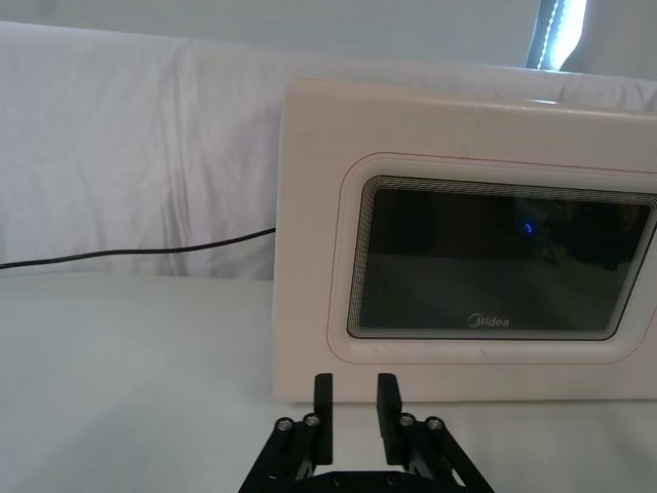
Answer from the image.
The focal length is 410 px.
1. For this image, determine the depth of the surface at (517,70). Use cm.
Around 56.7 centimeters.
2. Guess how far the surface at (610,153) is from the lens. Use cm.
Around 26.9 centimeters.
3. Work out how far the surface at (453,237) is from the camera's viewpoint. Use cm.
Around 28.9 centimeters.
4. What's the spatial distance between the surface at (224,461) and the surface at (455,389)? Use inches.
Around 7.4 inches.
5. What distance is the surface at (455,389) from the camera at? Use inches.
Around 13.1 inches.
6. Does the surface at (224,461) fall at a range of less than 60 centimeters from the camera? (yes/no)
Yes.
